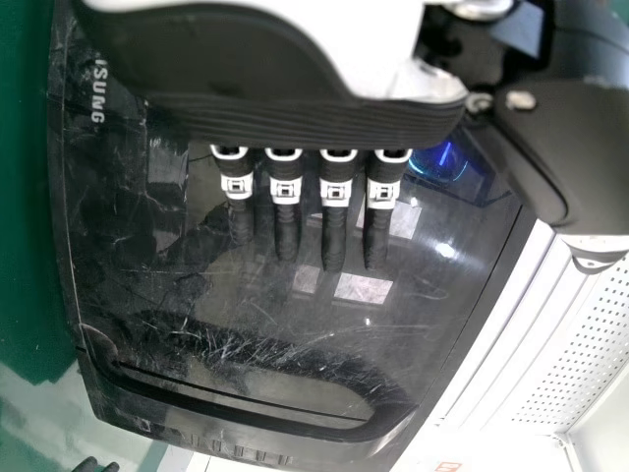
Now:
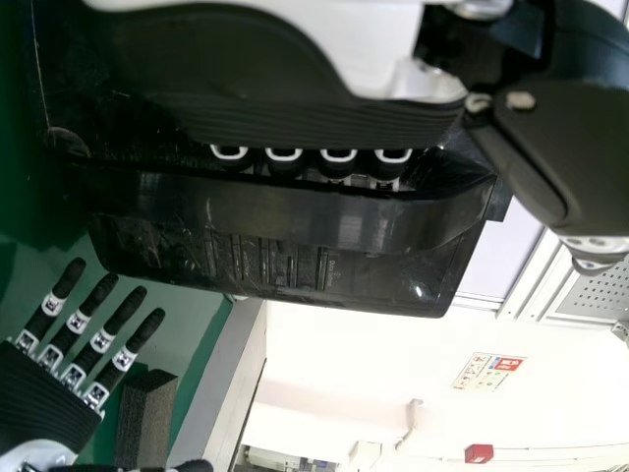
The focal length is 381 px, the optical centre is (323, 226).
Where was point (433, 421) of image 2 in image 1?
out of view
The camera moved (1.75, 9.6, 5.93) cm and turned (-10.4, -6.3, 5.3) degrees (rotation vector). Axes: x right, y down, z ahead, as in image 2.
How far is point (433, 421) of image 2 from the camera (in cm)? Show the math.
Same point in image 1: out of view, so can't triangulate
Depth ≈ 107.2 cm
